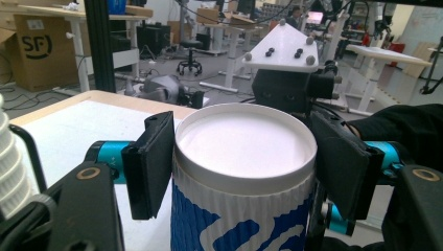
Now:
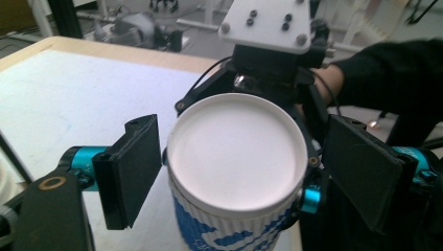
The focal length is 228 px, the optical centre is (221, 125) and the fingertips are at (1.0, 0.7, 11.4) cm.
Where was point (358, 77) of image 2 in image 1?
[376, 135]
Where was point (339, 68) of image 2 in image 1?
[354, 128]
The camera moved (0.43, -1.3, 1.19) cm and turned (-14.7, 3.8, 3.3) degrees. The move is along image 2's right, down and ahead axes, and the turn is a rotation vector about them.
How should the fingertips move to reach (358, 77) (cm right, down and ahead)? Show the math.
In image 1: (376, 135)
Lens distortion: small
Corrected for the turn = (376, 135) rotated by (14.7, -3.8, -3.3) degrees = (357, 68)
Shift in y = 68 − 77 = -9 px, too small to triangulate
Estimated depth ≈ 27.1 cm
Right of the camera ≈ 16.5 cm
Down from the camera ≈ -5.7 cm
From the fingertips = (right, down, depth) − fingertips = (16.5, -5.7, 27.1) − (1.0, 0.7, 11.4) = (15.5, -6.4, 15.7) cm
Between the fingers? no
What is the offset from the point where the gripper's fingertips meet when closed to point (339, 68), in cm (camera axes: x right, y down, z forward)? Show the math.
In image 1: (354, 128)
Lens distortion: small
Corrected for the turn = (354, 128) rotated by (14.7, -3.8, -3.3) degrees = (337, 62)
Shift in y = 62 − 68 = -6 px, too small to triangulate
Estimated depth ≈ 26.9 cm
Right of the camera = (x − centre x) × depth ÷ focal length = (339 − 221) × 26.9 ÷ 228 = 13.9 cm
Down from the camera = (y − centre y) × depth ÷ focal length = (68 − 125) × 26.9 ÷ 228 = -6.7 cm
From the fingertips = (right, down, depth) − fingertips = (13.9, -6.7, 26.9) − (1.0, 0.7, 11.4) = (12.9, -7.4, 15.5) cm
Between the fingers? no
